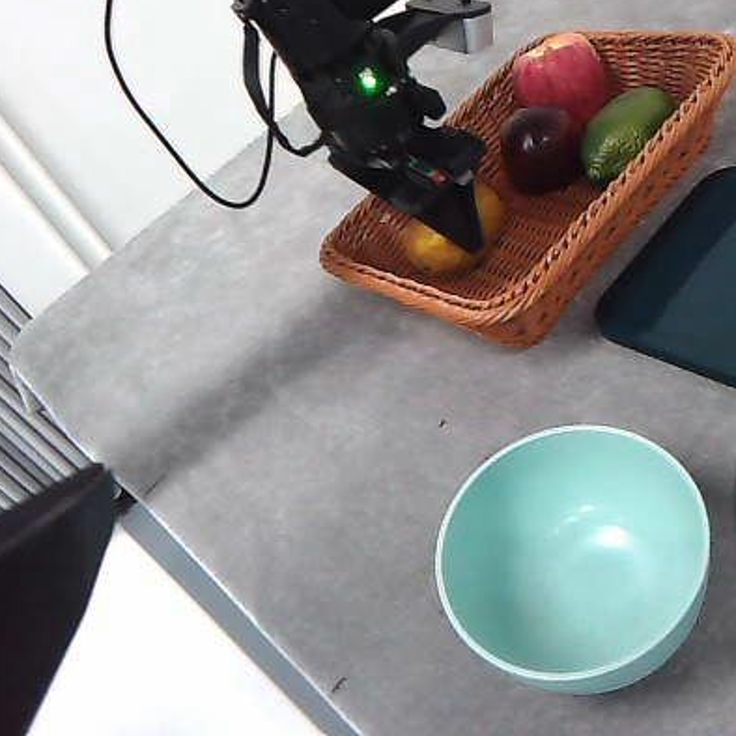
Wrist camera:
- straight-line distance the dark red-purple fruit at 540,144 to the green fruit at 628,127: 0.062 m
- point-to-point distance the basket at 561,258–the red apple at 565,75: 0.193 m
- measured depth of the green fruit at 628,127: 0.566 m
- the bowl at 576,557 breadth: 0.116 m
